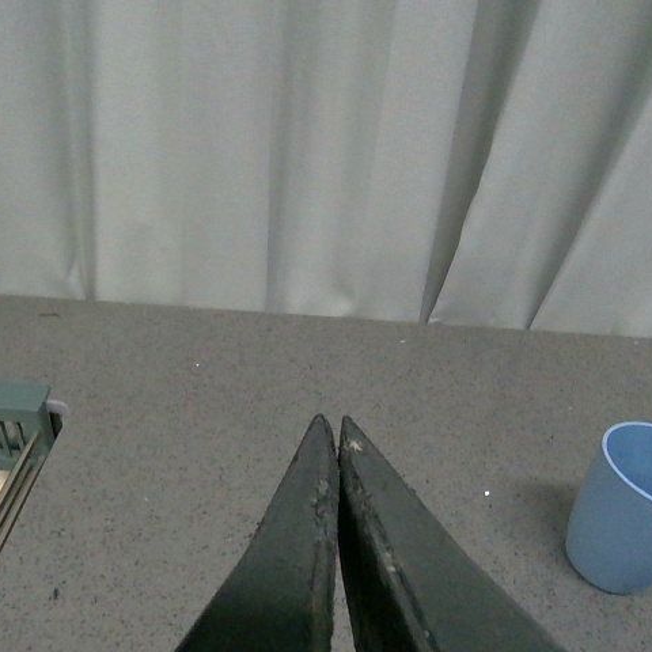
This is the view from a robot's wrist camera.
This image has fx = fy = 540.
left/right shift for the blue cup seen at (639, 522) ... right by 8.4 in
fingers-to-blue cup seen at (639, 522) vertical offset, gripper frame ... down by 7.6 in
remaining fingertip advance to the blue cup seen at (639, 522) ... 5.8 in
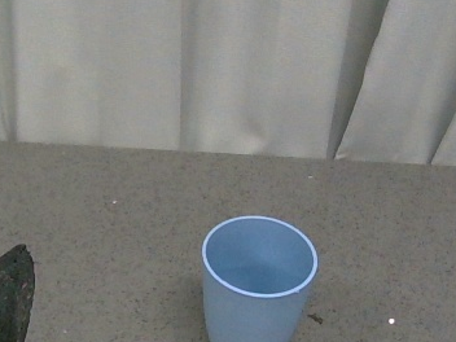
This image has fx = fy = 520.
left/right shift for the blue cup seen at (259, 259) ... right by 1.6 in
remaining fingertip advance to the blue cup seen at (259, 259) ... 9.3 in
